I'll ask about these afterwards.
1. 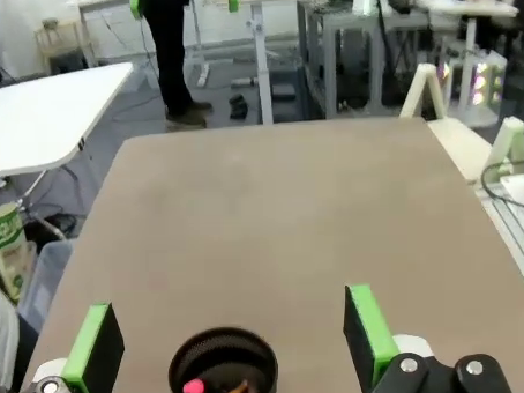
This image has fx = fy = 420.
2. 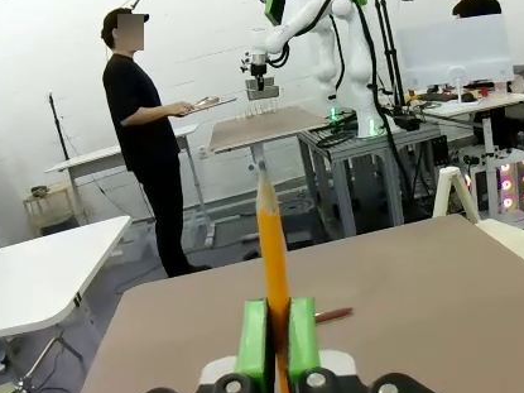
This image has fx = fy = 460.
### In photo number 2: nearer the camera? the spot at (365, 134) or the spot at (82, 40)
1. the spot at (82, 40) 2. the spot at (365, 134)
2. the spot at (365, 134)

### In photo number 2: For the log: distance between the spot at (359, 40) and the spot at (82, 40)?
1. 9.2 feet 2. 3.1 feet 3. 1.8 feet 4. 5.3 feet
1. 9.2 feet

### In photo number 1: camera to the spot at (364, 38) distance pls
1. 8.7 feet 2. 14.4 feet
1. 8.7 feet

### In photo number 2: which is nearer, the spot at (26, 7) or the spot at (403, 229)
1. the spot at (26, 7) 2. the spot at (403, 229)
2. the spot at (403, 229)

